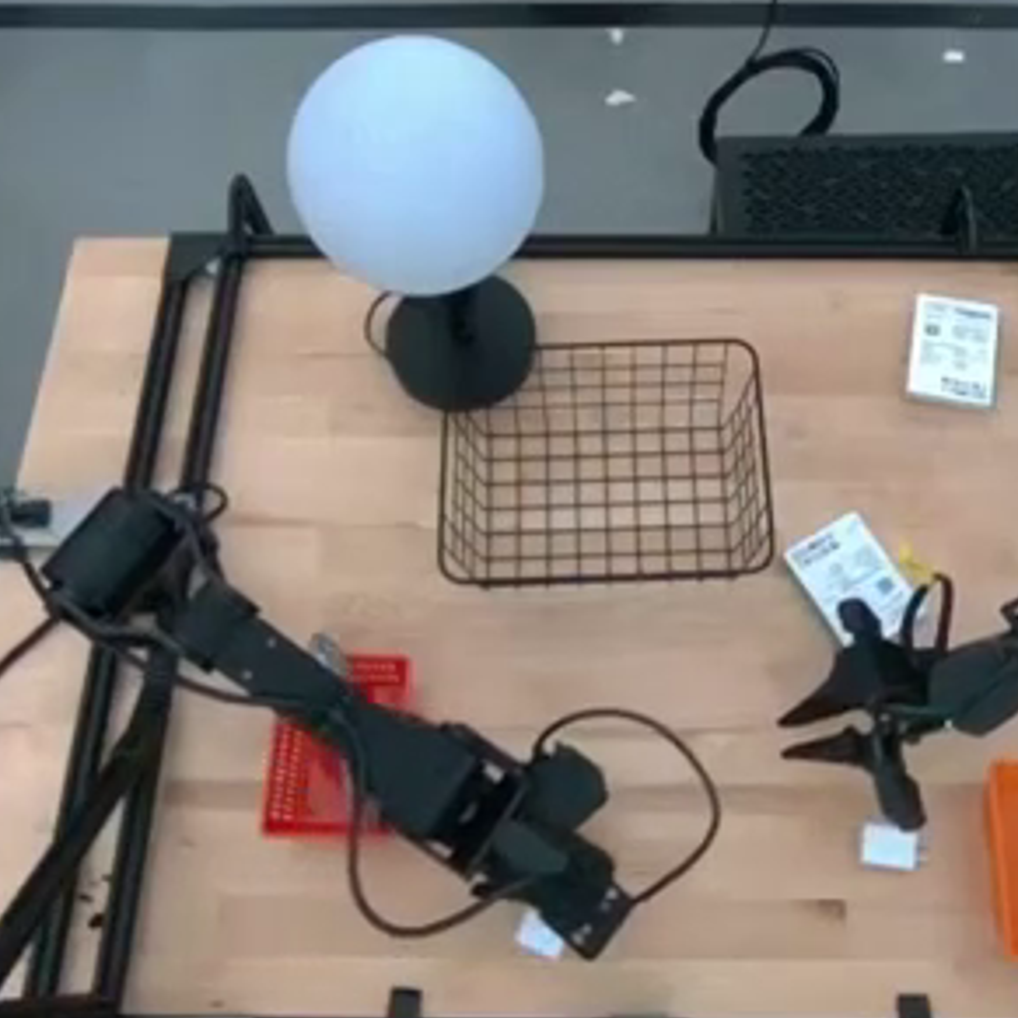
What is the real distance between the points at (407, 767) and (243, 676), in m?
0.124
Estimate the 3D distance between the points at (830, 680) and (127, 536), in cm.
52.5
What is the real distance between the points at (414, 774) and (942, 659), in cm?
39.9
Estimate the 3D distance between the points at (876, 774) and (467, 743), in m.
0.298
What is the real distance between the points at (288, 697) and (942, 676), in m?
0.469
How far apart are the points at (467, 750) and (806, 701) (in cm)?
29.3
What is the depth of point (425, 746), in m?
0.722
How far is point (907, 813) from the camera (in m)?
0.789
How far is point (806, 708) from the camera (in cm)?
88.7
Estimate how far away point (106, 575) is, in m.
0.670
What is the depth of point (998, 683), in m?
0.747
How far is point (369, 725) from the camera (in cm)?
70.8
